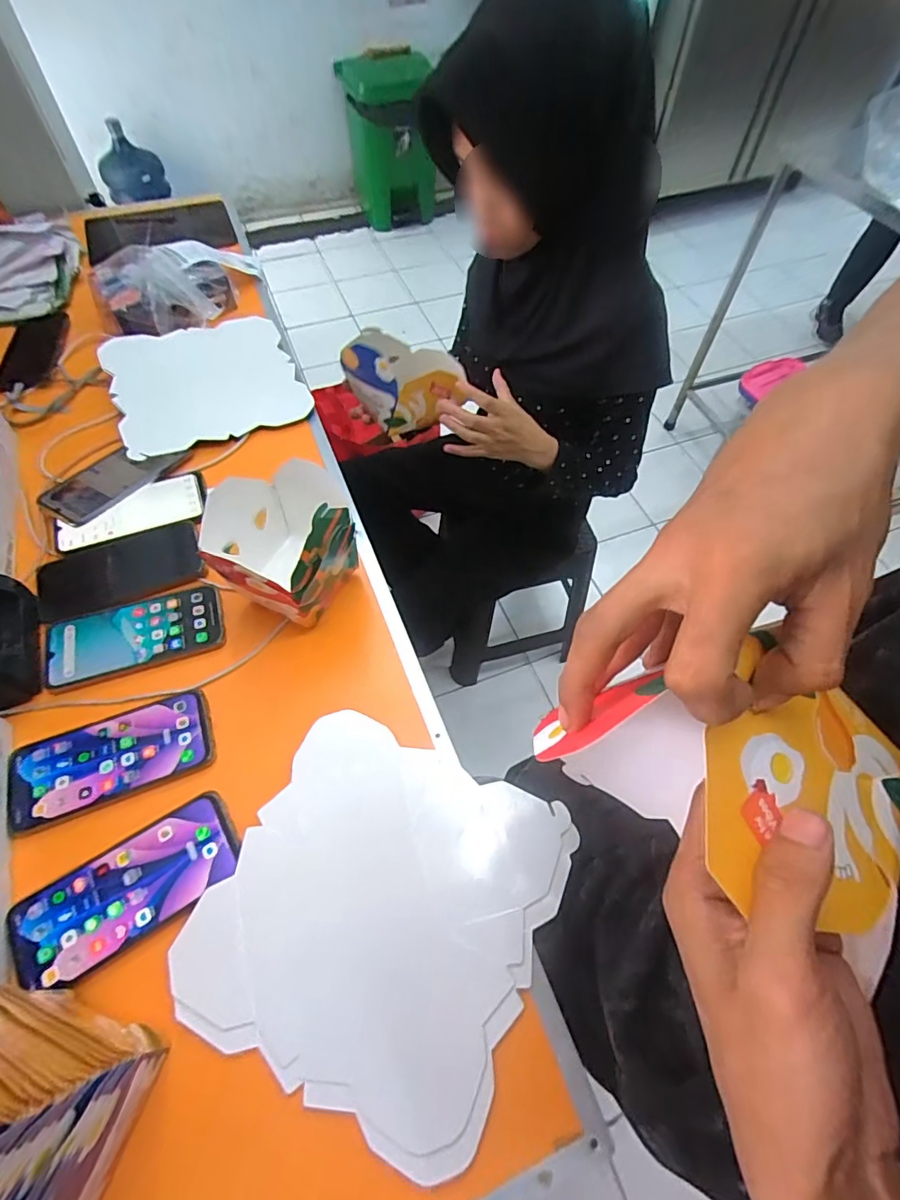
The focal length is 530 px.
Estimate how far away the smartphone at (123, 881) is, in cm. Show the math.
Opposite edges: (13, 966), (235, 833)
Actual span across the line of sight: about 20.7 cm
Apparent span = sqrt((235 - 13)^2 + (966 - 833)^2) = 259 px
Distance from the camera = focal length * actual span / apparent span = 530 * 20.7 / 259 = 42.4 cm
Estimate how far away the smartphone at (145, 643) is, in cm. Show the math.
Opposite edges: (44, 661), (222, 613)
Actual span across the line of sight: about 18.9 cm
Apparent span = sqrt((222 - 44)^2 + (661 - 613)^2) = 184 px
Distance from the camera = focal length * actual span / apparent span = 530 * 18.9 / 184 = 54.4 cm
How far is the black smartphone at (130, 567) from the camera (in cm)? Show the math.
Opposite edges: (38, 595), (199, 550)
Actual span across the line of sight: about 18.5 cm
Apparent span = sqrt((199 - 38)^2 + (595 - 550)^2) = 167 px
Distance from the camera = focal length * actual span / apparent span = 530 * 18.5 / 167 = 58.7 cm
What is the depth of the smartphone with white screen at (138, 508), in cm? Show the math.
Opposite edges: (54, 531), (204, 494)
Actual span across the line of sight: about 18.2 cm
Apparent span = sqrt((204 - 54)^2 + (531 - 494)^2) = 154 px
Distance from the camera = focal length * actual span / apparent span = 530 * 18.2 / 154 = 62.6 cm
